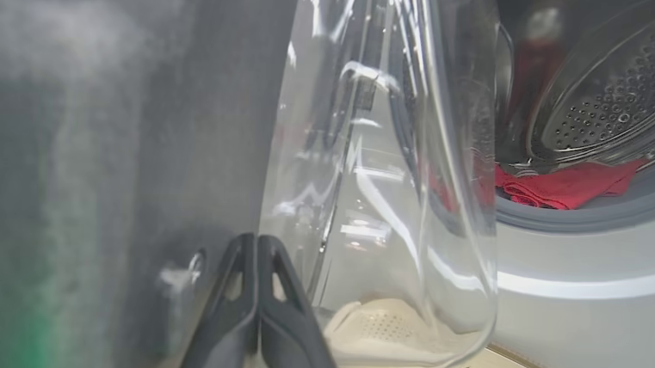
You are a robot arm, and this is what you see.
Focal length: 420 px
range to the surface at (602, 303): 0.507 m.
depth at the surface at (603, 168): 0.495 m.
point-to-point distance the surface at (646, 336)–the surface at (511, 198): 0.208 m.
